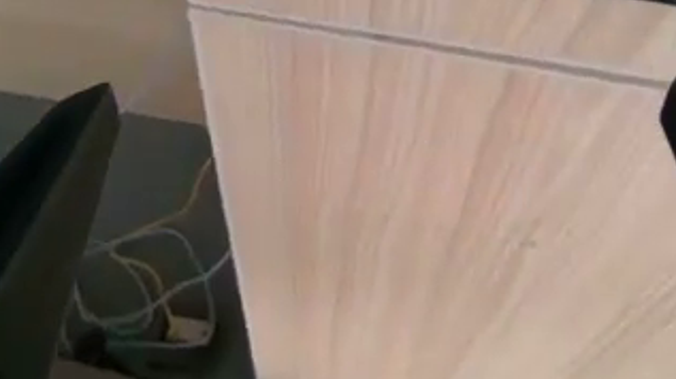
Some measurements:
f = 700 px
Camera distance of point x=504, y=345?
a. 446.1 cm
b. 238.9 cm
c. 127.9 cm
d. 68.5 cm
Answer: d
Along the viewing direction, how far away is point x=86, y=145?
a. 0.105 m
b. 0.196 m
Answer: a
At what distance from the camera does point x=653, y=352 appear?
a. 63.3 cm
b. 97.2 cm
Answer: a
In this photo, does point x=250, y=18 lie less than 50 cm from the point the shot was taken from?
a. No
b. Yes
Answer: b
